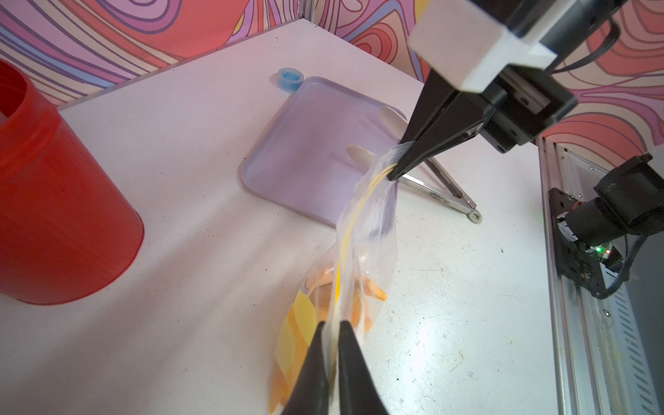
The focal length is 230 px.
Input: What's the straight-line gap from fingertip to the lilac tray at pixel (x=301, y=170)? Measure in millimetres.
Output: 282mm
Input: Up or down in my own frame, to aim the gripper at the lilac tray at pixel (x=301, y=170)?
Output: down
